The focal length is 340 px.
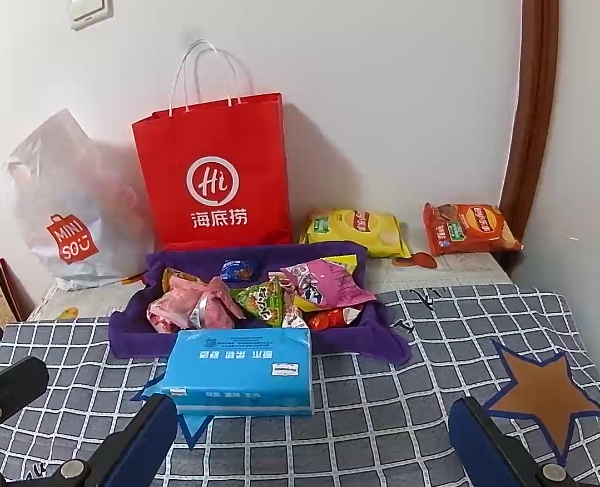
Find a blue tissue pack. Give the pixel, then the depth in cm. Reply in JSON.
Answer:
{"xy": [246, 372], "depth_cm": 31.8}

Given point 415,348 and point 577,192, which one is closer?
point 415,348

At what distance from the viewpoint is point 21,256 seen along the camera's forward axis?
26.79 inches

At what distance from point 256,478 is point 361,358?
0.633ft

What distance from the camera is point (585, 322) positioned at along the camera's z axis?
421 mm

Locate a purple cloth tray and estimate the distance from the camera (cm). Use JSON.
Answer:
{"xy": [129, 336], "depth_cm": 39.6}

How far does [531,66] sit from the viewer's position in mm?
471

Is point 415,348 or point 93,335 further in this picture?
point 93,335

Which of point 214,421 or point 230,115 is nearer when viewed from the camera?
point 214,421

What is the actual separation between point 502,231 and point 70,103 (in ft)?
2.856

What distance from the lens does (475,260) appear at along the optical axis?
22.70 inches

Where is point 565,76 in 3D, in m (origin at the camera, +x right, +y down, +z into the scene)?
(0.463, -0.333, 0.426)

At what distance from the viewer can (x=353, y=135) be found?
59.6 centimetres

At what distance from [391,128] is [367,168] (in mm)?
90

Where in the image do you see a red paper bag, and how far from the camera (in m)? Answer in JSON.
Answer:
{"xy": [215, 175], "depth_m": 0.516}

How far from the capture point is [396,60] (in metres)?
0.521

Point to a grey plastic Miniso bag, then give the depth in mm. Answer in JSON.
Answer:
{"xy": [73, 209], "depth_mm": 472}

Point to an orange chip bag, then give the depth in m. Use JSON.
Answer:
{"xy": [471, 228], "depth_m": 0.599}

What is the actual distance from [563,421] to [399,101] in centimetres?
55.5

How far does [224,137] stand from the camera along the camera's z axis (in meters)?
0.482

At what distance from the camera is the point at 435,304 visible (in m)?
0.466

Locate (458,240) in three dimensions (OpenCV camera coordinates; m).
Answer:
(0.290, -0.014, 0.585)

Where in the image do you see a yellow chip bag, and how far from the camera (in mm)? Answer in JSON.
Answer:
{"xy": [354, 231], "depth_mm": 593}
